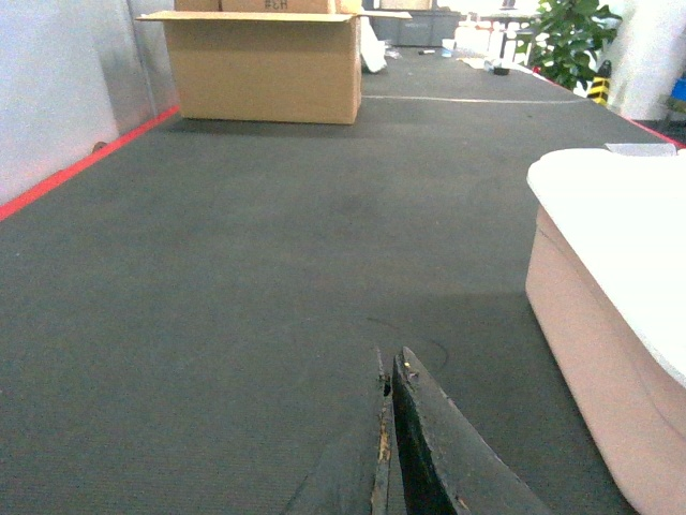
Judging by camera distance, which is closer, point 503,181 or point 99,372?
point 99,372

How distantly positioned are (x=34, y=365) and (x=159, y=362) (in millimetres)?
113

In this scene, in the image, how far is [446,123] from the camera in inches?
44.45

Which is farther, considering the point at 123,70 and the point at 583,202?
the point at 123,70

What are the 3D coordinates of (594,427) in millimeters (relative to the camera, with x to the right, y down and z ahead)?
(182, 121, 325)

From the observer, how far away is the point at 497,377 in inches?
15.35

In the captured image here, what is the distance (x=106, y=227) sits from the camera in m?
0.628

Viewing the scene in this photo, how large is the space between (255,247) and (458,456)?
0.543 metres

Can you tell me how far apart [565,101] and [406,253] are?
1.161 metres

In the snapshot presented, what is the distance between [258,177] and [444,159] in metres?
0.380

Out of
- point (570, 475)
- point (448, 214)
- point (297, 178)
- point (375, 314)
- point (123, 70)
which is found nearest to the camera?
point (570, 475)

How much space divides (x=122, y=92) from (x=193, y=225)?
1.998 ft

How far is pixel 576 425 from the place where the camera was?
0.347m

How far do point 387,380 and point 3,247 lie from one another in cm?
68.6

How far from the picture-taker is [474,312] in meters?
0.468

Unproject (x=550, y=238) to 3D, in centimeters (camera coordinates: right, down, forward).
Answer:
(17.8, -2.6, 39.1)

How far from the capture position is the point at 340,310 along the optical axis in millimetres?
470

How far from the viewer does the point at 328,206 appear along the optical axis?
69.7 centimetres

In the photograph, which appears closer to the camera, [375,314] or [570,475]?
[570,475]

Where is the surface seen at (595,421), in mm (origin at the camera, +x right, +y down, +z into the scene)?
(181, 115, 323)

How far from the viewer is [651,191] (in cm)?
34.6

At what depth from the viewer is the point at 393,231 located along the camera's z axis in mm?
627

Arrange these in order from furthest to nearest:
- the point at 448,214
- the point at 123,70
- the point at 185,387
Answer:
the point at 123,70 > the point at 448,214 > the point at 185,387
